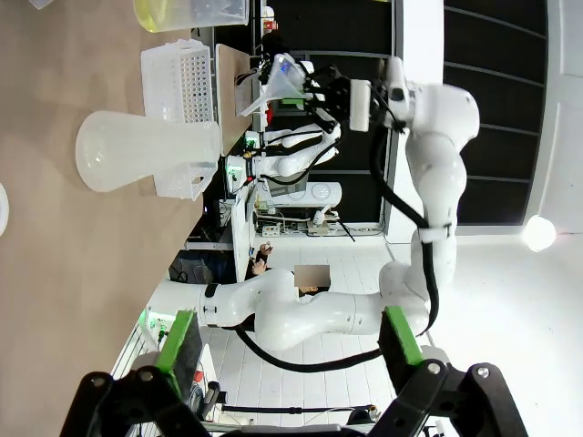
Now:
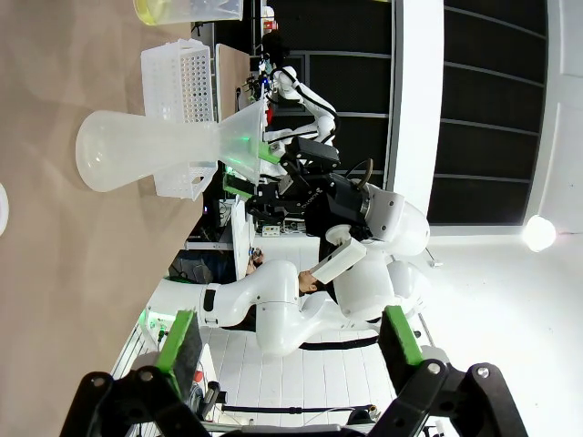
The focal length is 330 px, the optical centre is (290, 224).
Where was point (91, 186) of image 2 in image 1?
[91, 186]
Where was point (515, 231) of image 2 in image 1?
[515, 231]
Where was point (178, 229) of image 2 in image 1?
[178, 229]
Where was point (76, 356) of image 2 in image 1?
[76, 356]
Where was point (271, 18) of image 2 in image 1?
[271, 18]
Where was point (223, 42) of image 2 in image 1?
[223, 42]
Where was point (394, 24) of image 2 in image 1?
[394, 24]
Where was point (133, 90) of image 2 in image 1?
[133, 91]
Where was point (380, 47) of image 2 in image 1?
[380, 47]
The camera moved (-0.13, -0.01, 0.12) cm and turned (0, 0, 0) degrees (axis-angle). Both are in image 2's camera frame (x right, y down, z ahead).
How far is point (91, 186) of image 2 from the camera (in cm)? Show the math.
Match in image 1: (91, 186)
Lens distortion: too large to triangulate
Depth by eye ≈ 35.6 cm
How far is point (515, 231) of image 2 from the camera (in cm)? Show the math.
Match in image 1: (515, 231)
Lens distortion: too large to triangulate
Depth by eye ≈ 506.5 cm
